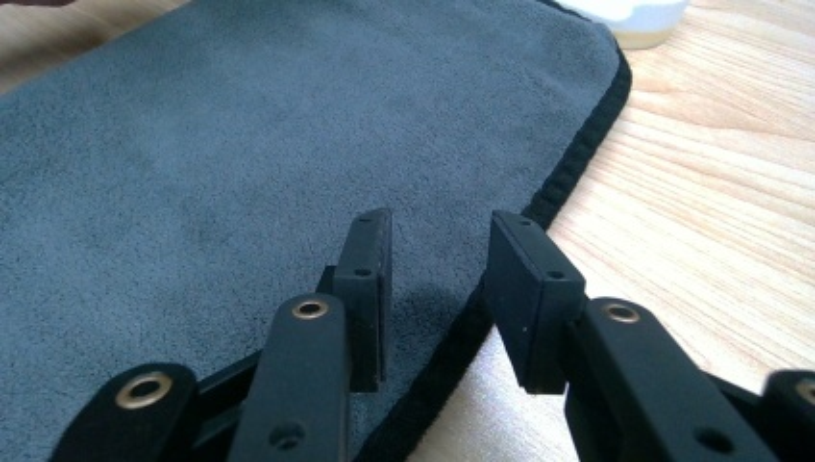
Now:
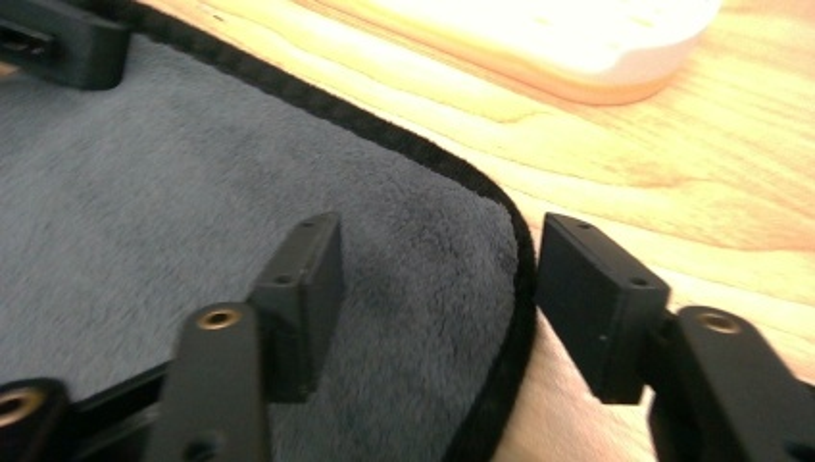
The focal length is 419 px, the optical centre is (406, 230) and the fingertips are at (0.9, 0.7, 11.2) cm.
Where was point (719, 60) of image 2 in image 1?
[697, 34]
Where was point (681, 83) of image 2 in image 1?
[672, 43]
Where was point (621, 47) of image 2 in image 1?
[635, 3]
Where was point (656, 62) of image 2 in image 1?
[658, 17]
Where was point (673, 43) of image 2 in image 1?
[669, 3]
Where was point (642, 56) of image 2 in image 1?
[649, 10]
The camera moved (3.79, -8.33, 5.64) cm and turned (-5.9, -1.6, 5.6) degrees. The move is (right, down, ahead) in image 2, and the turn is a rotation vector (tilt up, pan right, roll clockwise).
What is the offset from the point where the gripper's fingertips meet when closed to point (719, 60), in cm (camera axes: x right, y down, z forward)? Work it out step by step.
In image 1: (697, 34)
Lens distortion: small
With the camera's turn undone = (697, 34) rotated by (5.9, 1.6, -5.6) degrees = (709, -57)
Shift in y = -57 - 60 = -117 px
Pixels from centre = -57 - 230 = -287 px
Depth = (focal length · move down - pixels from centre · move ahead) / shift = (419 · (-8.33) - (-287) · 5.64) / (-117) = (-3490.27 - (-1618.68)) / (-117) = -1871.59 / (-117) = 16.0 cm
Right of the camera ≈ 12.1 cm
Down from the camera ≈ -6.6 cm
From the fingertips = (right, down, depth) - fingertips = (12.1, -6.6, 16.0) - (0.9, 0.7, 11.2) = (11.2, -7.3, 4.8) cm
Is that point where the fingertips would close? no
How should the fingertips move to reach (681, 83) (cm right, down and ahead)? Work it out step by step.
In image 1: (672, 43)
Lens distortion: small
With the camera's turn undone = (672, 43) rotated by (5.9, 1.6, -5.6) degrees = (681, -44)
Shift in y = -44 - 83 = -127 px
Pixels from centre = -44 - 230 = -274 px
Depth = (focal length · move down - pixels from centre · move ahead) / shift = (419 · (-8.33) - (-274) · 5.64) / (-127) = (-3490.27 - (-1545.36)) / (-127) = -1944.91 / (-127) = 15.3 cm
Right of the camera = (x - centre x) · depth / focal length = (681 - 406) · 15.3 / 419 = 10.0 cm
Down from the camera = (y - centre y) · depth / focal length = (83 - 230) · 15.3 / 419 = -5.4 cm
From the fingertips = (right, down, depth) - fingertips = (10.0, -5.4, 15.3) - (0.9, 0.7, 11.2) = (9.1, -6.1, 4.1) cm
Is that point where the fingertips would close? no
